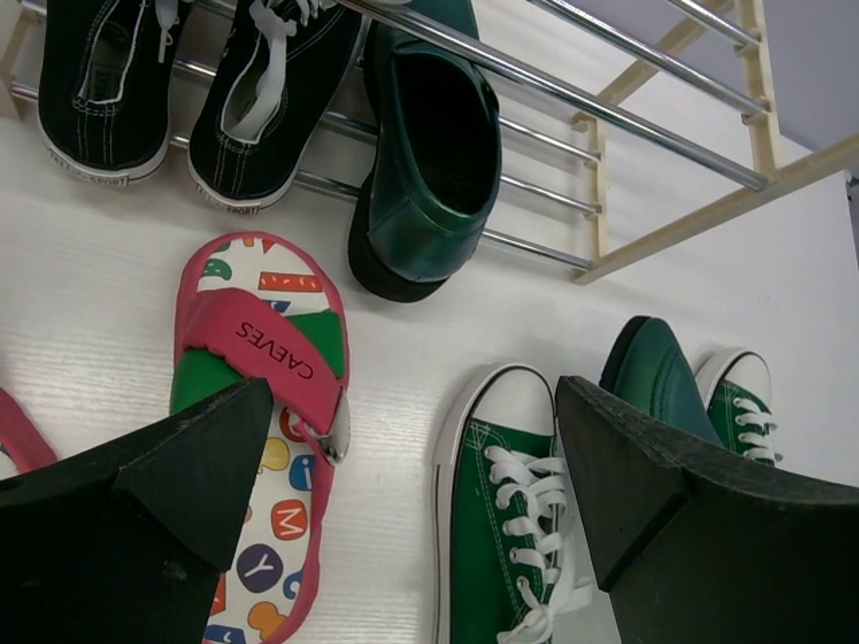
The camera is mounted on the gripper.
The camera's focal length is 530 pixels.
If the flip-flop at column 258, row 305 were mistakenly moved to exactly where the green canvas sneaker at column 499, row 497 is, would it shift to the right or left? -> Right
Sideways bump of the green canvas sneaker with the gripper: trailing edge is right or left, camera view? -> Left
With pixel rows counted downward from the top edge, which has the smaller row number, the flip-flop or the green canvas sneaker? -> The flip-flop
